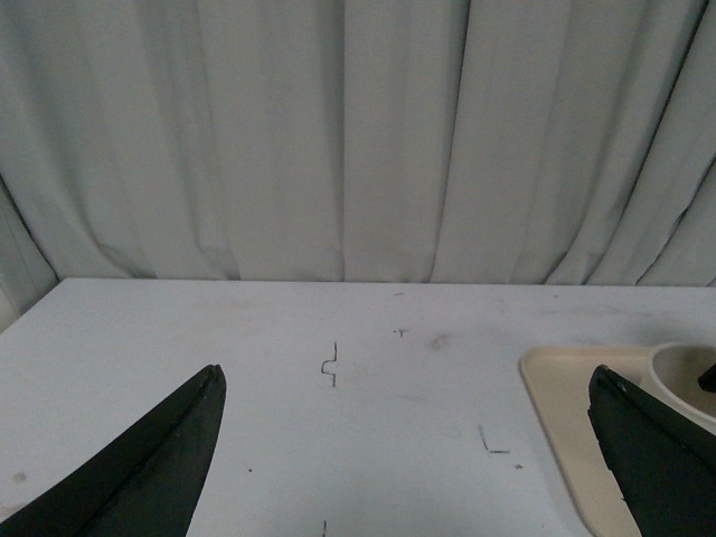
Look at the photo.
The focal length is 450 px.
* **farther from camera (the point at (529, 384) vs the point at (129, 214)):** the point at (129, 214)
* **the point at (289, 57) z distance from camera:** 17.2 inches
* **depth to the point at (243, 105):** 18.2 inches
* **the point at (632, 352) depth (from camera):** 19.2 inches
* **3D dist the point at (243, 105) to the point at (129, 214):** 8.4 inches
* **distance between the point at (345, 359) and the point at (378, 201):** 7.3 inches
* **camera range to the point at (345, 359):** 19.2 inches
